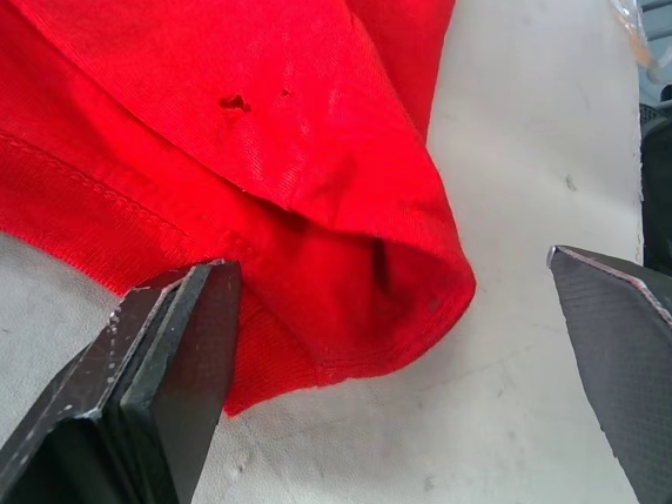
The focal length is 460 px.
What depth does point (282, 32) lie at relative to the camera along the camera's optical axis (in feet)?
0.344

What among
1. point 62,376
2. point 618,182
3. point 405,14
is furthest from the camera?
point 618,182

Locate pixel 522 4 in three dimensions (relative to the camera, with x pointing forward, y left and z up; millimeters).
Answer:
(181, -75, 99)

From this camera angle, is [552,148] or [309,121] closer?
[309,121]

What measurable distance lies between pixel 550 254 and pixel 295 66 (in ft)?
0.229

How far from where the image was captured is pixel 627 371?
2.84 inches

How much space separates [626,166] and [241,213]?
166 millimetres

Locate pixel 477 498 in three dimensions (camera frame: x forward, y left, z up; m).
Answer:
(0.116, -0.036, -0.062)

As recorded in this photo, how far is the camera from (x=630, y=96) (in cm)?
19.7

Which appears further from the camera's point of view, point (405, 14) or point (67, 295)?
point (405, 14)

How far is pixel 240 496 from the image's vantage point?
3.78 inches

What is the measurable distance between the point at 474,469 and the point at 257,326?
69mm

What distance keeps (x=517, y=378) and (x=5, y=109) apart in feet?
0.445

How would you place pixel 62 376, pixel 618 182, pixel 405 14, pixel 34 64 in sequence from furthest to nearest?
pixel 618 182 > pixel 405 14 > pixel 34 64 > pixel 62 376

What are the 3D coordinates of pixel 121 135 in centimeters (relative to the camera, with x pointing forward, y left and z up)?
(9.2, 4.3, 2.3)

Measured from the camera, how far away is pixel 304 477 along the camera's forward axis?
102 millimetres

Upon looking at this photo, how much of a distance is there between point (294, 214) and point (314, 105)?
2.5 centimetres

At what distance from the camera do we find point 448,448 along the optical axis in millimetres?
117

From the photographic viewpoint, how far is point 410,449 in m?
0.113

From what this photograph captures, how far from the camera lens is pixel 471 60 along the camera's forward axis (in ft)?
0.536

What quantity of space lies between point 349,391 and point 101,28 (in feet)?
0.315

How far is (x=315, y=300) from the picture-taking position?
9.7 centimetres
